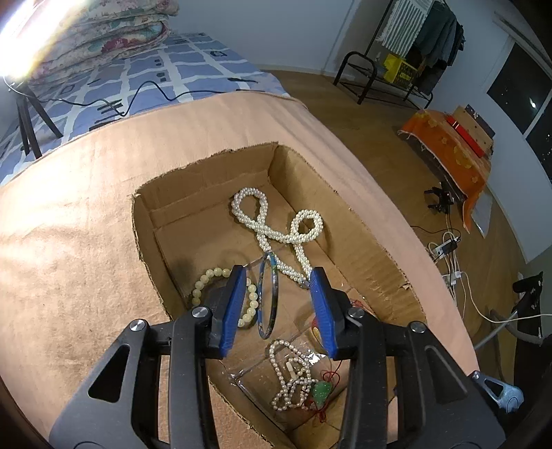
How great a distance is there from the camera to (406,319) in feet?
0.549

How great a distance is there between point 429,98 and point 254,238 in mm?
3057

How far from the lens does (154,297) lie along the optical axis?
165mm

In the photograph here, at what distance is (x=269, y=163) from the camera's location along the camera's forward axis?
0.244 metres

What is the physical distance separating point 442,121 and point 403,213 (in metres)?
0.978

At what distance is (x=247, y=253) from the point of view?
0.680 feet

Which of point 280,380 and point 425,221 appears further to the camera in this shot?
point 425,221

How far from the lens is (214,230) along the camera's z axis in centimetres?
21.1

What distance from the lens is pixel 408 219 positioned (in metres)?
0.813

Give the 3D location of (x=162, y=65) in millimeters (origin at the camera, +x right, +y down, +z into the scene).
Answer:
(-361, -484, 470)

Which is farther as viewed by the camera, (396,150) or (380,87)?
(380,87)

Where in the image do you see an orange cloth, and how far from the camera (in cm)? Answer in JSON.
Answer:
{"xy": [452, 145], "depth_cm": 96.6}

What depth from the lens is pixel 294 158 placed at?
0.728ft

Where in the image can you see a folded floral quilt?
(103,31)

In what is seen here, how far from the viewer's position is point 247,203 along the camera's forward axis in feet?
0.781

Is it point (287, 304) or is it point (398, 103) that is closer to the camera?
point (287, 304)

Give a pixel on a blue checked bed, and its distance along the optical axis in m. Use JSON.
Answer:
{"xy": [165, 76], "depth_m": 0.427}

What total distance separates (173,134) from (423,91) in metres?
2.501

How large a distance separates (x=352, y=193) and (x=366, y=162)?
2.560ft

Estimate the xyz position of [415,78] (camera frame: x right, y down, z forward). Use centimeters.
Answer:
(140.1, -141.5, 145.5)
